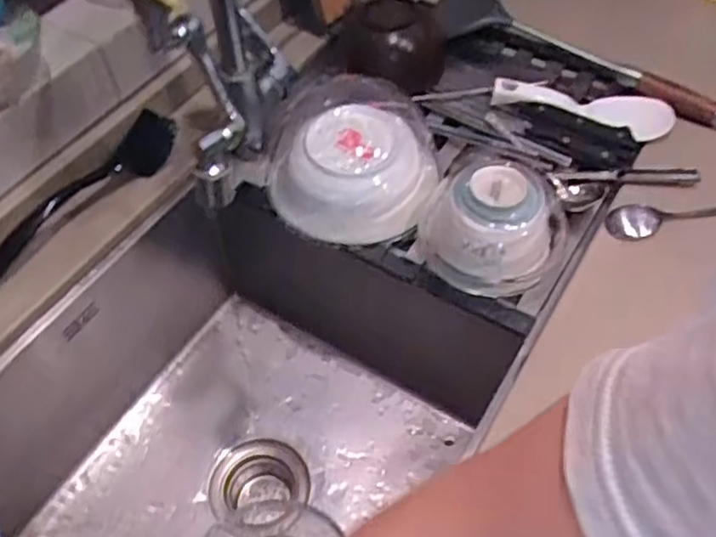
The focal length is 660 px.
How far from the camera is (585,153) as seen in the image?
26.65 inches

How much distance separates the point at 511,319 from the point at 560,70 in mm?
329

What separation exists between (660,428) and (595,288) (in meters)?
0.459

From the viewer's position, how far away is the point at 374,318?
0.728 meters

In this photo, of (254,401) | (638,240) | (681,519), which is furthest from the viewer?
(254,401)

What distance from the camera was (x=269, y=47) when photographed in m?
0.713

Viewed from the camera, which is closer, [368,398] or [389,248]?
[389,248]

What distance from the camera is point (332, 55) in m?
0.815

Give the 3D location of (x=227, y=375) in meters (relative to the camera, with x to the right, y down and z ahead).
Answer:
(-0.161, 0.132, 0.814)

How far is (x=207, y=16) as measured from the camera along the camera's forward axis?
598mm

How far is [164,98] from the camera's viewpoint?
70.7cm

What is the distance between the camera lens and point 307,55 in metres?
0.855

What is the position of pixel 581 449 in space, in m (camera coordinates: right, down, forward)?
(0.074, 0.060, 0.220)

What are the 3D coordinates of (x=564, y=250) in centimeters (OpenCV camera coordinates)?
(19.6, -1.7, 62.9)

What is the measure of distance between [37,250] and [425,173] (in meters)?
0.390

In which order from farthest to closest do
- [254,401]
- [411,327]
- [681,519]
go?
[254,401] → [411,327] → [681,519]

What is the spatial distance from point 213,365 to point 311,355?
0.399 ft

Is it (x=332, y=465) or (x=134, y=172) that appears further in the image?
(x=332, y=465)

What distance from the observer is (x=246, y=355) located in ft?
2.726

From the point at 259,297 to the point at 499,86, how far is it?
1.276 feet

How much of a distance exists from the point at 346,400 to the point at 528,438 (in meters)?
0.537

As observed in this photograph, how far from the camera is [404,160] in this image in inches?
25.74
